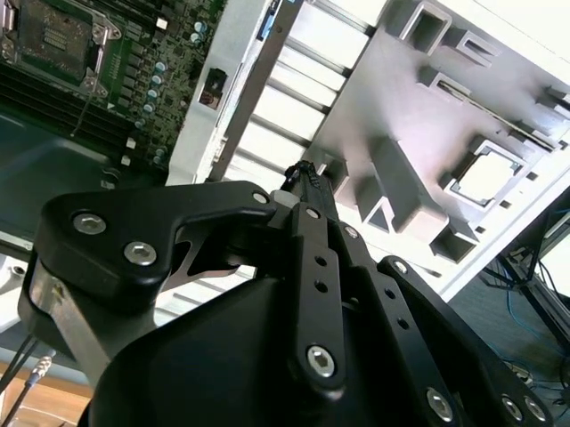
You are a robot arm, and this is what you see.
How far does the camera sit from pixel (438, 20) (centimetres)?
26.9 cm
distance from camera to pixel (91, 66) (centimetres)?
31.4 cm
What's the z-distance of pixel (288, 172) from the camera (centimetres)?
17.2 cm
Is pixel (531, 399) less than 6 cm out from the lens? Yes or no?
No
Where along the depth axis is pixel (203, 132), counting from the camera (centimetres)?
18.8 cm
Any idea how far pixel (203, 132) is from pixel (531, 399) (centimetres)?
17.0 cm
